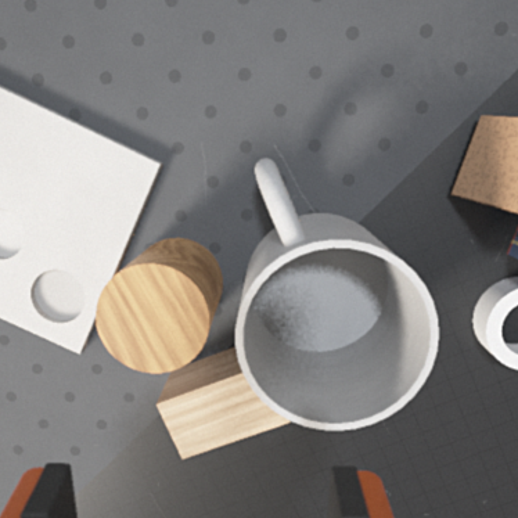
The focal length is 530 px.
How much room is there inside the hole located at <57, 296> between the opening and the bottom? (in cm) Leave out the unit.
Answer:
0.6
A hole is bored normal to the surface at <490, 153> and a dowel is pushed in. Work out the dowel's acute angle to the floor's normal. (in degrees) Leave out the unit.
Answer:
73
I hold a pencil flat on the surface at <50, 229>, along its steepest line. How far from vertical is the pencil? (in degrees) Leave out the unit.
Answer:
90
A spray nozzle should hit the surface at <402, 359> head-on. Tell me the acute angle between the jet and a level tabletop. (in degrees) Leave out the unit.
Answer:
0
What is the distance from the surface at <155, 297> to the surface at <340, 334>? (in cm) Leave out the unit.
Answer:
11.8
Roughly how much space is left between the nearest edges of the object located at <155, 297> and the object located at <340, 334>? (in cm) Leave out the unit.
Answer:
1.3
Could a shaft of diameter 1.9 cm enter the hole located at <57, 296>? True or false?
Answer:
True.
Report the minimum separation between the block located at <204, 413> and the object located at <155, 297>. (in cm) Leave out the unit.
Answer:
2.3
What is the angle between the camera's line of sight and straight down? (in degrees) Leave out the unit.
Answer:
12
